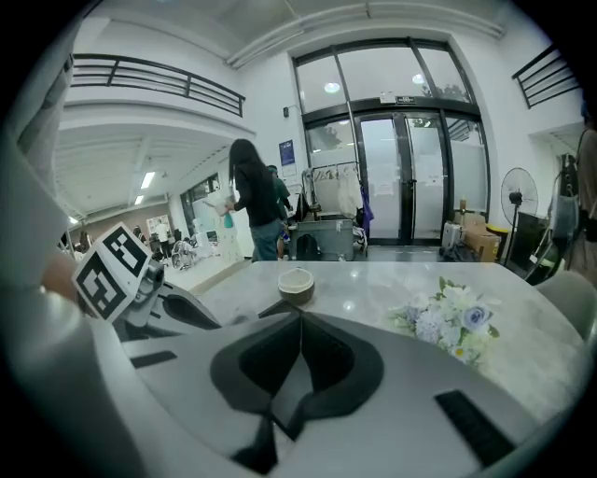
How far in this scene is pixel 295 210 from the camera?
260.4cm

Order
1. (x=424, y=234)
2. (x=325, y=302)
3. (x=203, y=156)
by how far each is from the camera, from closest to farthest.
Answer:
1. (x=325, y=302)
2. (x=424, y=234)
3. (x=203, y=156)

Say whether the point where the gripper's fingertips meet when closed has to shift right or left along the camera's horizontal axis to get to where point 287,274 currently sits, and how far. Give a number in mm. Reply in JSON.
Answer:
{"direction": "left", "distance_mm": 32}

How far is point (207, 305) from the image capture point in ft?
1.23

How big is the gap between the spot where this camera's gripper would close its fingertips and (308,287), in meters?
0.24

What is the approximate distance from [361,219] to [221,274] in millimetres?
2835

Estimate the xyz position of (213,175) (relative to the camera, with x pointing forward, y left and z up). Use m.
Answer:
(3.587, 2.645, 2.001)

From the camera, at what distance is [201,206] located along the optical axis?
4.11 metres

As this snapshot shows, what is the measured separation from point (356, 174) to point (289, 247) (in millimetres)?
1668

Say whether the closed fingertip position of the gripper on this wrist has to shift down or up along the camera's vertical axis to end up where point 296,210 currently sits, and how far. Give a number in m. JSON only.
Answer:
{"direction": "up", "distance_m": 0.646}

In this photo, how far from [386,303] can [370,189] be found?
2.54 meters

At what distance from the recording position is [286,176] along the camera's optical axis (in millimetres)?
2525

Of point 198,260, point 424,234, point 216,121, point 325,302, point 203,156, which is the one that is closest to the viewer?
point 325,302

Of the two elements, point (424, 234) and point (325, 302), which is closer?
point (325, 302)

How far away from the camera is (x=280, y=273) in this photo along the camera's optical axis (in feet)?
1.79

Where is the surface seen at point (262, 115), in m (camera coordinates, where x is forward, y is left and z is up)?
(2.283, 0.807, 2.653)

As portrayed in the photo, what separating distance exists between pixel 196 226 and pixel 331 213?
4113mm

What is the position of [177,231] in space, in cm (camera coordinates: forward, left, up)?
(434.7, 471.9, 44.3)

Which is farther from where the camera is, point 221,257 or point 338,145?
point 221,257

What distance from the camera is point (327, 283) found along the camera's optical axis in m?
0.44

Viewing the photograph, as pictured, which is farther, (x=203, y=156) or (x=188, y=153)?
(x=203, y=156)

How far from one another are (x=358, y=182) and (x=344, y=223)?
0.68 m

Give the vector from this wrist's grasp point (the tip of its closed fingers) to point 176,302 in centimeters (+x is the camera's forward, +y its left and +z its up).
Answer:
(4.6, 17.0, -3.2)

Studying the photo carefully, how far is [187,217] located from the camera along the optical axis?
484.3cm

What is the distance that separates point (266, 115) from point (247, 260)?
3.16 m

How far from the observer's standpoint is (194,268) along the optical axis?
301.8cm

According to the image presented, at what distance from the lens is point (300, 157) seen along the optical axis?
2.31 meters
